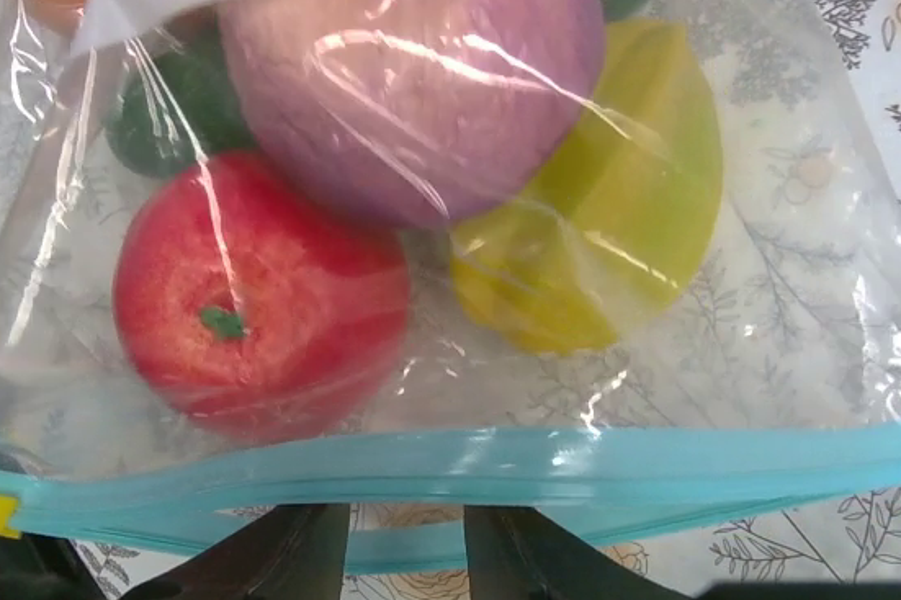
Question: Can the hand, opened 50 mm, get around the red apple seen at [255, 309]? Return a boolean.
Answer: False

Question: Which of the red apple seen at [255, 309] and the purple fruit seen at [411, 72] is the camera farther from?
Answer: red apple

Question: Tell me how far it is between the red apple seen at [255, 309] and the purple fruit seen at [411, 72]. In millimeters, please. Roughly is fine. Digits only.
Answer: 63

